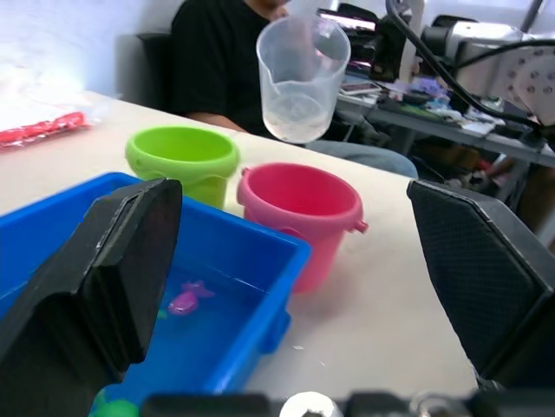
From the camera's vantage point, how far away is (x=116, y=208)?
0.07 m

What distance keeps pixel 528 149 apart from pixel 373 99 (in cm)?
48.0

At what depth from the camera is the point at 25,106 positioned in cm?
56.8

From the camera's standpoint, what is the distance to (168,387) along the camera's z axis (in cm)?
20.4

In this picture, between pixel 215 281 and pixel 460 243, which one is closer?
pixel 460 243

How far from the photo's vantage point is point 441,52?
330 mm

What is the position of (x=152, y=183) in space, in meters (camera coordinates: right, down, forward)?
(-0.030, -0.006, 0.082)

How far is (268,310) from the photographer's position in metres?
0.19

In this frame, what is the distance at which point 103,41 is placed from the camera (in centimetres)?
79.1

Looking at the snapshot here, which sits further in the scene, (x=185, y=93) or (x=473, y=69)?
(x=185, y=93)

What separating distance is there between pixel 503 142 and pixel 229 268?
1.02 metres

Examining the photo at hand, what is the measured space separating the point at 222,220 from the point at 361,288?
0.530 feet

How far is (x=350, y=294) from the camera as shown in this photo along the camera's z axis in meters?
0.33

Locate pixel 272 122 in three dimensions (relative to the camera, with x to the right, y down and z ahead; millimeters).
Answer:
(-5, -98, 393)

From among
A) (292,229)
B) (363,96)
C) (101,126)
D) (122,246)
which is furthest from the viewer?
(363,96)

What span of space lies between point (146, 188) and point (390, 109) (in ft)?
3.69

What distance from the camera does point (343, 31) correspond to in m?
0.33

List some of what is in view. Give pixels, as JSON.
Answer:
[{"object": "cup", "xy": [303, 76]}]
